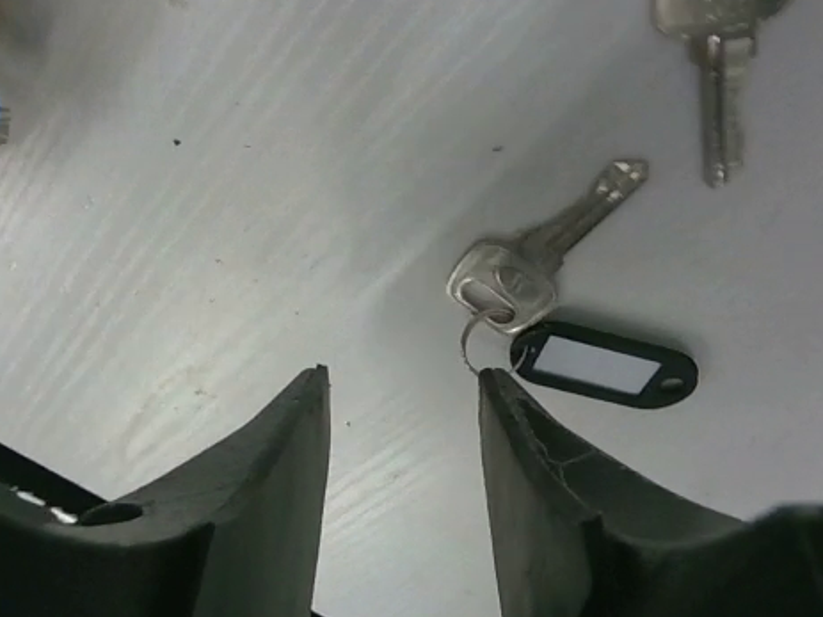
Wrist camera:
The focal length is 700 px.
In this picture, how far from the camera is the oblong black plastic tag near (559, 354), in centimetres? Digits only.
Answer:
17.6
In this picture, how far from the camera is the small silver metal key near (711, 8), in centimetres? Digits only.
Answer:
12.8
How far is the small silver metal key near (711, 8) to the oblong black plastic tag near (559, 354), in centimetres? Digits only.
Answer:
8.5
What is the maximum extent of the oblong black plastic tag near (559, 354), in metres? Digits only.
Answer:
0.048
